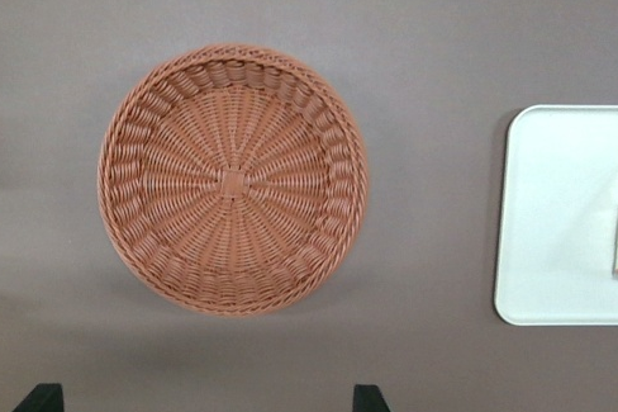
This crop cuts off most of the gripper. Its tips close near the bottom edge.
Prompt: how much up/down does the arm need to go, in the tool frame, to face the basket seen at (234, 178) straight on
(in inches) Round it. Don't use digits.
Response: up two inches

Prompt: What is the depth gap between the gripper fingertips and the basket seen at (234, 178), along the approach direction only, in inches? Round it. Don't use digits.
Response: seventeen inches

